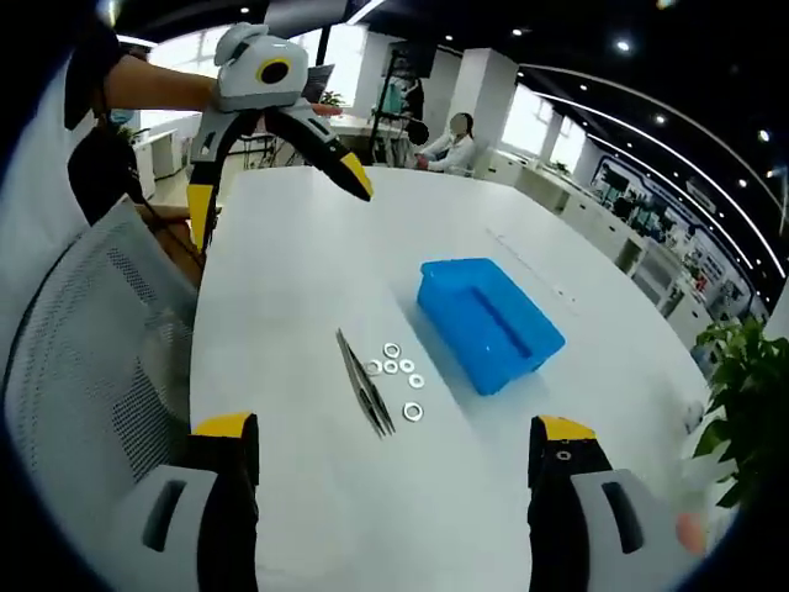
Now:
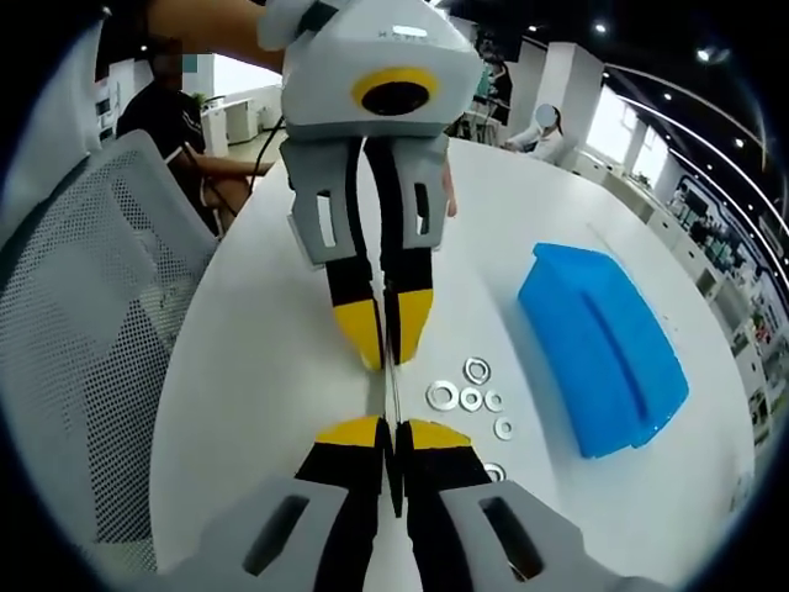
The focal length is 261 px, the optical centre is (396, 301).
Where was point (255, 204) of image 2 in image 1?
[215, 254]
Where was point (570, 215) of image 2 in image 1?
[468, 224]
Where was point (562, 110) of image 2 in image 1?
[475, 115]
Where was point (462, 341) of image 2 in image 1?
[380, 334]
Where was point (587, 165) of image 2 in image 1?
[501, 163]
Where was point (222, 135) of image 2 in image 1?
[149, 170]
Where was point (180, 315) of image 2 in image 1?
[178, 349]
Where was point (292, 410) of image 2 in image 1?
[284, 391]
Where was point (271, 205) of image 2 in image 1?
[229, 254]
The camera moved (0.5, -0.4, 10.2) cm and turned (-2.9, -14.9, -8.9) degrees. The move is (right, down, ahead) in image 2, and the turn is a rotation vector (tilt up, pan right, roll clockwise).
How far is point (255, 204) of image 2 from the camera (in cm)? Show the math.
Same point in image 1: (215, 254)
Lens distortion: too large to triangulate
Depth ~ 26.8 cm
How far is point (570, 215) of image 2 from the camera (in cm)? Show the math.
Same point in image 1: (468, 224)
Lens distortion: too large to triangulate
Depth ~ 39.0 cm
